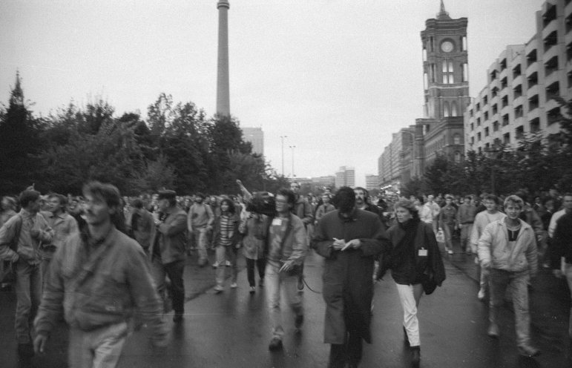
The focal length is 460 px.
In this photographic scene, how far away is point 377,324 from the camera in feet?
20.9

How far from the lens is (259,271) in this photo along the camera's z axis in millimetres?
9359

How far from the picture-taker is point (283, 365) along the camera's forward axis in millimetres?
4691

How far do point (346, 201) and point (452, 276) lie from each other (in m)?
7.05

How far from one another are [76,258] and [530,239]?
15.5ft

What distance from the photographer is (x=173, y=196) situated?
20.9ft

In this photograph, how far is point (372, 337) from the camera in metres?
5.74

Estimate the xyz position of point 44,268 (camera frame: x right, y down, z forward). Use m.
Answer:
(-3.72, 1.31, 7.11)

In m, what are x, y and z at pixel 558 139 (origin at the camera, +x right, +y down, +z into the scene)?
(7.46, -1.23, 12.64)

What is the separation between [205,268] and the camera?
38.4ft

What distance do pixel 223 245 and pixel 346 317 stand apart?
16.5 ft

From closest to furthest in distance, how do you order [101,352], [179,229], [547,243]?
[101,352] → [179,229] → [547,243]

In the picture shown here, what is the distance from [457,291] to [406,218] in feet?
13.6

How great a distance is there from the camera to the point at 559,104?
13141 mm

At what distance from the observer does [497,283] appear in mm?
5344

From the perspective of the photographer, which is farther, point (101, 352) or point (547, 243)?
point (547, 243)

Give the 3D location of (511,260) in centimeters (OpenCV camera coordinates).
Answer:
(255, 87, 521)

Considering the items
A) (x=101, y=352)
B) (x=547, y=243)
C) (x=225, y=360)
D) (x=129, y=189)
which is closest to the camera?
(x=101, y=352)

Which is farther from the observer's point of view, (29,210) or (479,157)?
(479,157)

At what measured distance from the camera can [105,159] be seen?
90.8ft

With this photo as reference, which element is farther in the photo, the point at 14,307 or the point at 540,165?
the point at 540,165

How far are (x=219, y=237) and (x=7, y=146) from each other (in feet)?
69.9

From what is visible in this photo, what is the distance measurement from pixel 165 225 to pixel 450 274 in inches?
282
